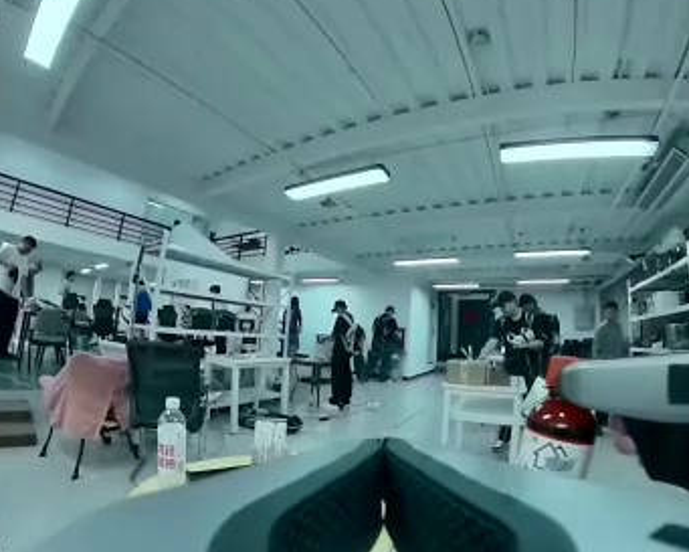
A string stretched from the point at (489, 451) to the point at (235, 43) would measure 3.88 m.
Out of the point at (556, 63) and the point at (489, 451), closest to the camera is the point at (556, 63).
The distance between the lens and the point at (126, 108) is 2.30 m.
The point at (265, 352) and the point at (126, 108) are 3.37 m apart.
